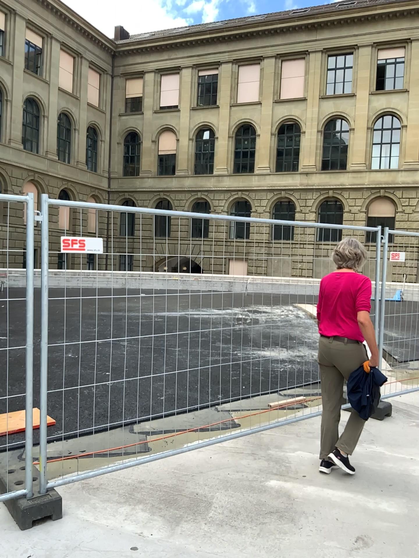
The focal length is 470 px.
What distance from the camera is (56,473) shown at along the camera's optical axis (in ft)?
11.2

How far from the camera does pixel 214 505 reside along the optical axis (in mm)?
3025

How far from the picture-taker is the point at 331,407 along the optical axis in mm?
3467

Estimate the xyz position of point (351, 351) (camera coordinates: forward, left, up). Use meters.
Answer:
(3.39, -1.03, -0.54)

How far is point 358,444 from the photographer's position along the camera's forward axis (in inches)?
160

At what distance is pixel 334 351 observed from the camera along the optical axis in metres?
3.38

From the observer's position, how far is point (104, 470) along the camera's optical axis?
136 inches

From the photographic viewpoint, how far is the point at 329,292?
345cm

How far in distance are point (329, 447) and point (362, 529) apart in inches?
29.9

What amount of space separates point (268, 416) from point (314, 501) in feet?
5.28

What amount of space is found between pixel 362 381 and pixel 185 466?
149cm

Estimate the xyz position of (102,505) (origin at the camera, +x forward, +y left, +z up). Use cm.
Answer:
(299, 69, -147)

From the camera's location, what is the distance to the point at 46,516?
9.27 ft

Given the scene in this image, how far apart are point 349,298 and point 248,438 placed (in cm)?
162

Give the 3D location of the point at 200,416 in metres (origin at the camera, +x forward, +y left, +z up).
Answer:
(4.62, 0.10, -1.38)

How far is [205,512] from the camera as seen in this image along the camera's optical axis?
2.95 m
